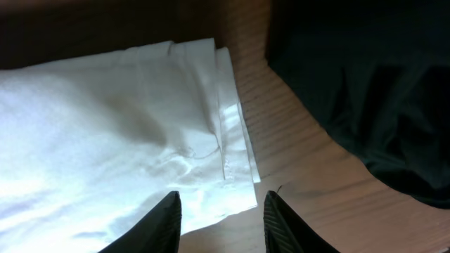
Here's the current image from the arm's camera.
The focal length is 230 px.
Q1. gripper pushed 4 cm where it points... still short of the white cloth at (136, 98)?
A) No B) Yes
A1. A

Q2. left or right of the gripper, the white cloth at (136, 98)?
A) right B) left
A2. B

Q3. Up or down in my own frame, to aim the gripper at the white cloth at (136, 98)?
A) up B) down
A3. A

